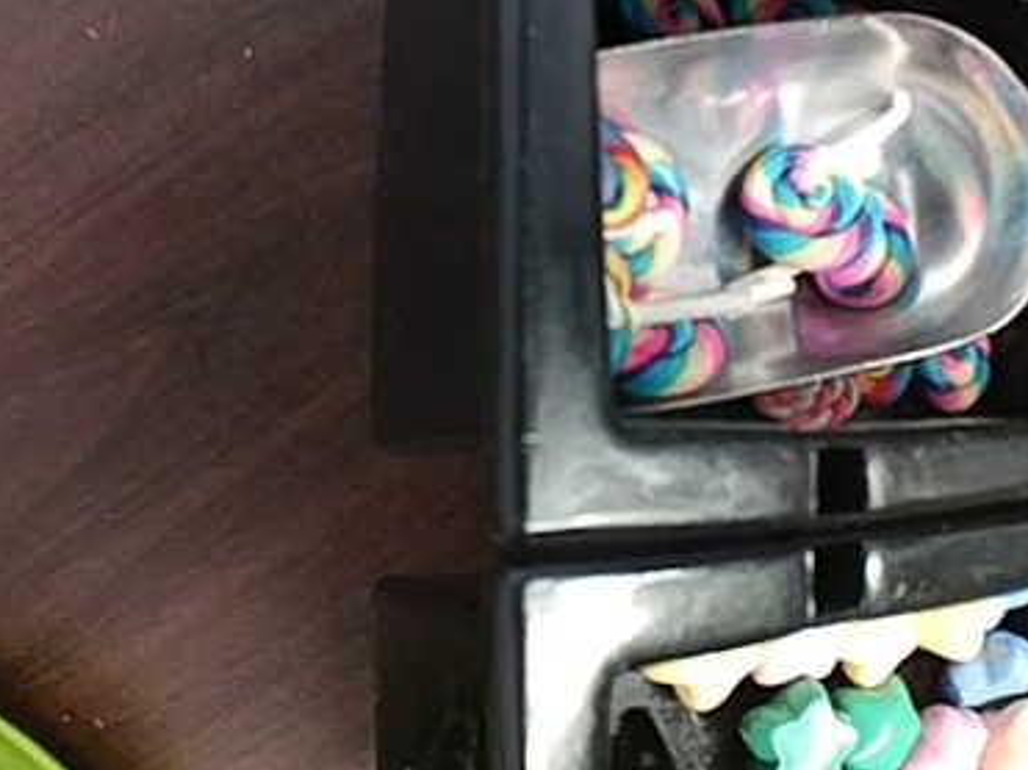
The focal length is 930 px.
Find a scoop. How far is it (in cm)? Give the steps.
Location: (904, 101)
Edge pixels: (813, 21), (874, 364)
Span in the image = √((874 − 813)² + (364 − 21)²) = 348 px
Real span ≈ 5.7 cm
Distance = focal length × real span / span in the image = 930 × 5.7 / 348 = 15.2 cm
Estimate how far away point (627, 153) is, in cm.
13.6
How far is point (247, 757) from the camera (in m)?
0.204
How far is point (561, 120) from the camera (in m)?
0.081
